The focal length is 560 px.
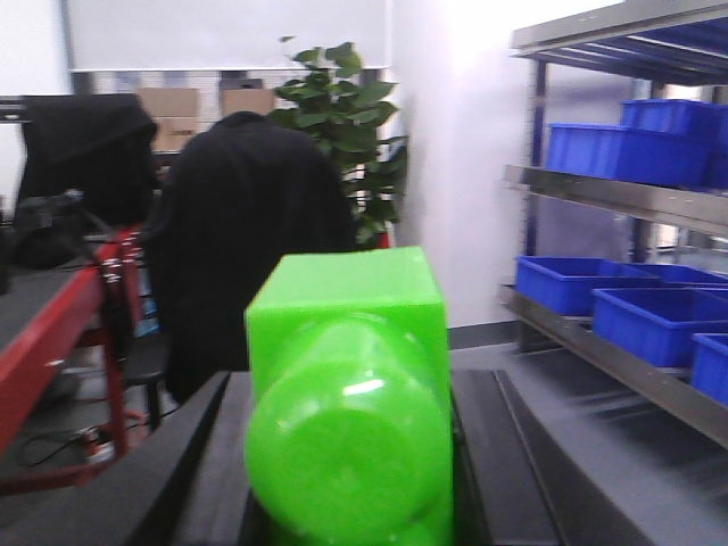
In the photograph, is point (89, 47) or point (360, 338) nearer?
point (360, 338)

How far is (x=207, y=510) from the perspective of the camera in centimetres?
7.7

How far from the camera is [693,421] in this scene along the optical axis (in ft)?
5.116

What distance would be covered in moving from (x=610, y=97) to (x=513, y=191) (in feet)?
1.862

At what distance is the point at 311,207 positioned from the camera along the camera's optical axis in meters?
1.481

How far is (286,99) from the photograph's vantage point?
2.663 m

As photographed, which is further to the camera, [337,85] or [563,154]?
[337,85]

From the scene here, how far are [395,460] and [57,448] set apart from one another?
84.97 inches

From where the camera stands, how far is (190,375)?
1.412 meters

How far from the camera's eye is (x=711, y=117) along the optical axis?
1.934m

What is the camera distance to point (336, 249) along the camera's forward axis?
58.69 inches

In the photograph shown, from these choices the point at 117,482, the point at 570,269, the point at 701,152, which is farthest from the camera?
the point at 570,269

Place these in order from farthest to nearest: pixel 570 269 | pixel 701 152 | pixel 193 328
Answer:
pixel 570 269 > pixel 701 152 > pixel 193 328

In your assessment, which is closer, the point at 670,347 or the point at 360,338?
the point at 360,338

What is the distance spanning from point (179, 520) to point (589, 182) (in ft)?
6.542

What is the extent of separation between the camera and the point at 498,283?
8.217 ft

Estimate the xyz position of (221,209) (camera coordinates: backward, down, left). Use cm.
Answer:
(-139.9, -9.5, 32.2)

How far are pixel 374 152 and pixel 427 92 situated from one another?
38.0 cm

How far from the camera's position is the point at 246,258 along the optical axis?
56.01 inches

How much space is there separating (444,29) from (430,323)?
2465 mm

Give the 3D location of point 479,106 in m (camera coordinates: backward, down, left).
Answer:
(-2.348, -0.589, -0.533)

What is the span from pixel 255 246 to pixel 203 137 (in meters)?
0.311

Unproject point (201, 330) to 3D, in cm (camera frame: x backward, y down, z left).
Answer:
(-139.0, 20.3, 36.7)
